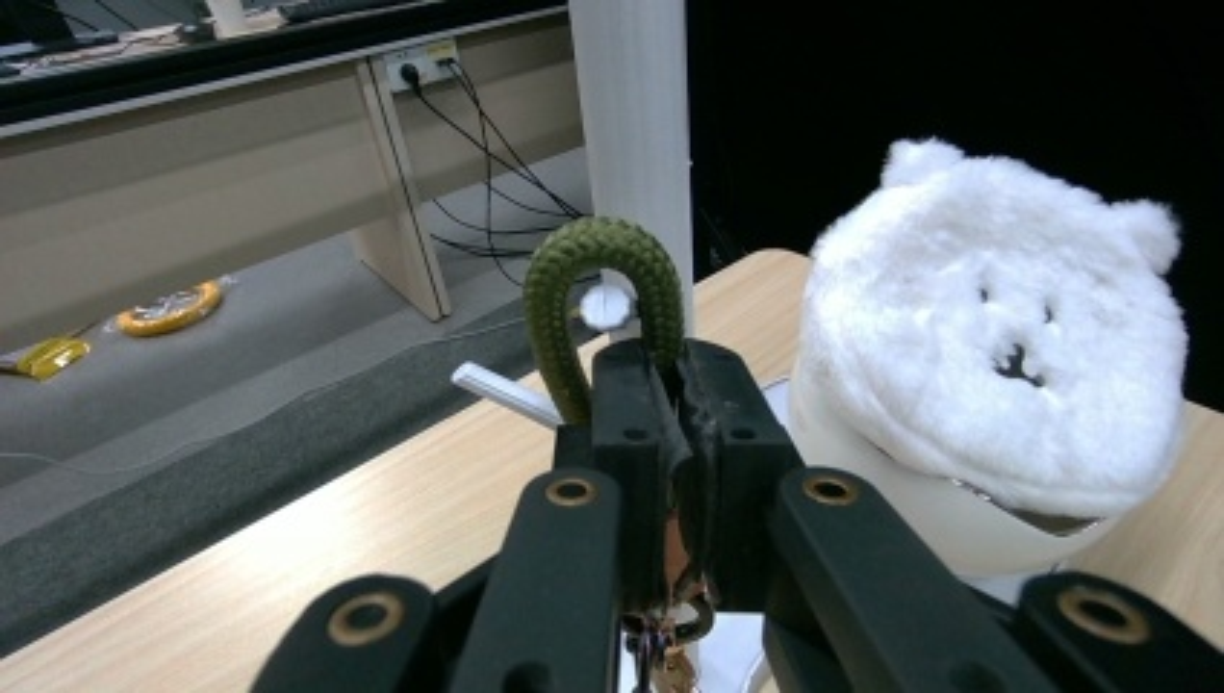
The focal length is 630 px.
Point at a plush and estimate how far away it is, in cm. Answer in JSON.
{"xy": [991, 339], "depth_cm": 22.3}
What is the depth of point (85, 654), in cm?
29.0
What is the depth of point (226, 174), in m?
1.227
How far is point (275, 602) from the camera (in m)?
0.303
